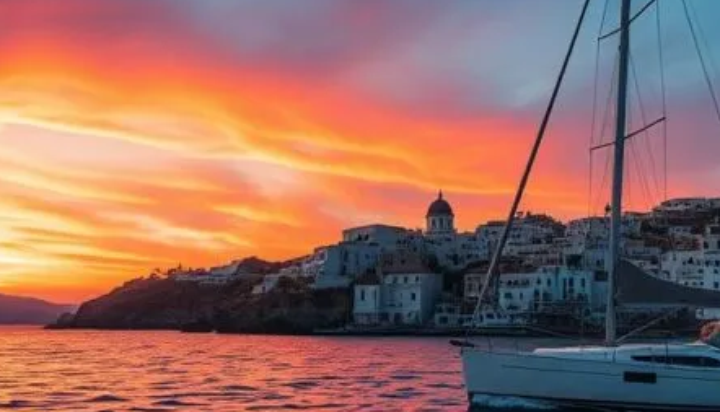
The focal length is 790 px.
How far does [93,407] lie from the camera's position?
28822 mm

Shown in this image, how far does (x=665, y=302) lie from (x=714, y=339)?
1899 millimetres

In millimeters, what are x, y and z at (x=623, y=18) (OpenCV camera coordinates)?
(9007, -6422, 28794)

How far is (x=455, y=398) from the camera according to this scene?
1341 inches

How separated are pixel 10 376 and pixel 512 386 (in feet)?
108

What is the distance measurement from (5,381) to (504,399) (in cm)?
2905

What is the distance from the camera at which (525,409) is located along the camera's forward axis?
2679cm

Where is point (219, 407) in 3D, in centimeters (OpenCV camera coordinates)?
(-539, 770, 2947)

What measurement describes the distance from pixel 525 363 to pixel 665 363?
4215 mm

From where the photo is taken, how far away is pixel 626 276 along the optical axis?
93.5ft

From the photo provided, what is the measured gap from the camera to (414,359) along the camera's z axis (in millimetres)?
68701

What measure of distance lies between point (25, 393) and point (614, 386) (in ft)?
83.8

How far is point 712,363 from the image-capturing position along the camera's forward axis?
2570 centimetres

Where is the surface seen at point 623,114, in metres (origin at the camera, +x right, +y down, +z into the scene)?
(9.06, -3.10, 28.83)

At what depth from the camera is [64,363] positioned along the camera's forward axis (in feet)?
201

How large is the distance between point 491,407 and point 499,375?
130 cm

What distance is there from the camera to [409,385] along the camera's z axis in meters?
41.3

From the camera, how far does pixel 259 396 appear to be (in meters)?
34.6
